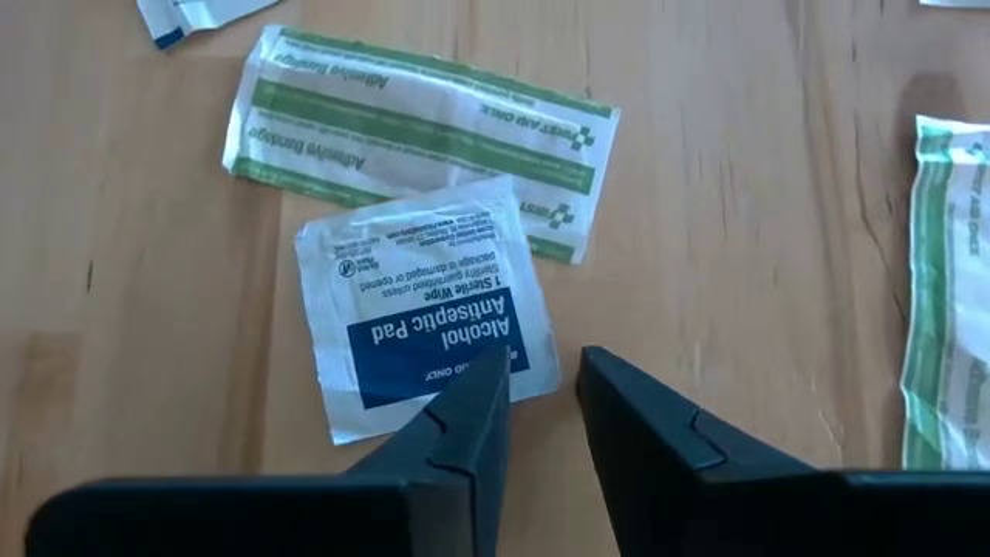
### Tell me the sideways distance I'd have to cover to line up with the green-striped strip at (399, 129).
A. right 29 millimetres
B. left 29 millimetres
B

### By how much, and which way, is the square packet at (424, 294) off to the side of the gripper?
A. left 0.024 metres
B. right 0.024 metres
A

